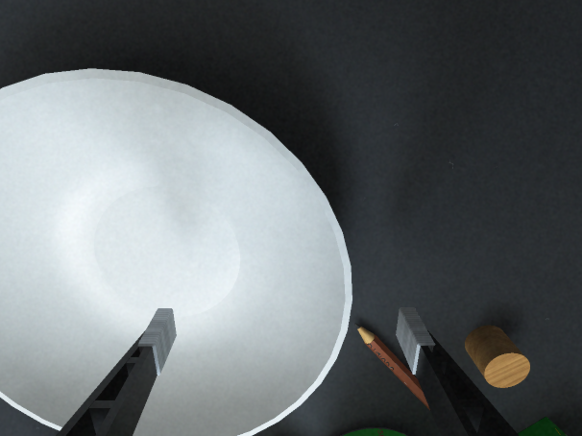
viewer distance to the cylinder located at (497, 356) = 19 cm
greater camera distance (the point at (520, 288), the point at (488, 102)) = the point at (520, 288)
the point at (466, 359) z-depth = 22 cm
